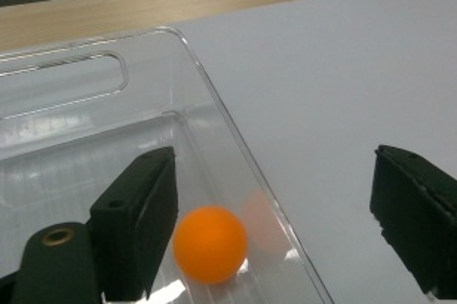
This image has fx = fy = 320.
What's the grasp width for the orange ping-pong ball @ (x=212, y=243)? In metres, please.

It's about 0.038 metres across.

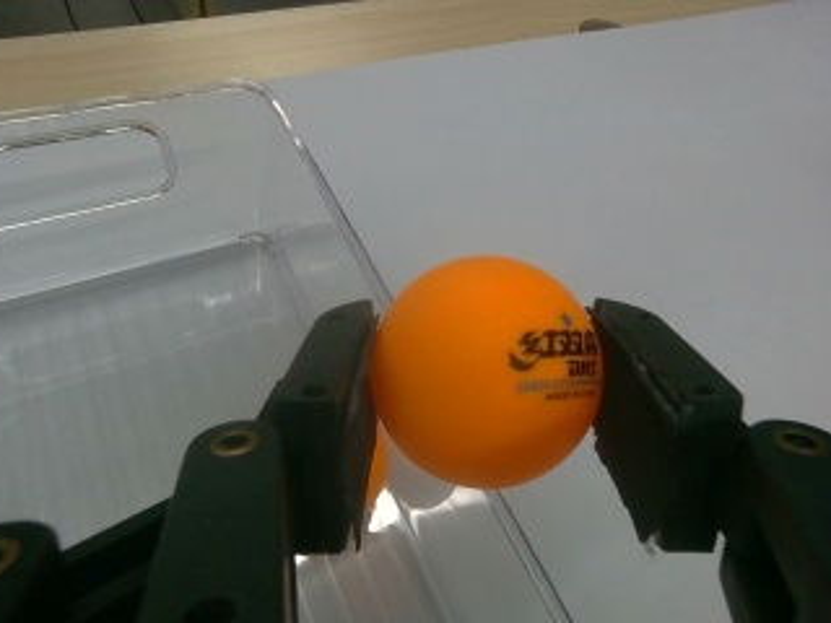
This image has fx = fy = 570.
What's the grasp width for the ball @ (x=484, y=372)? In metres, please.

It's about 0.032 metres across.

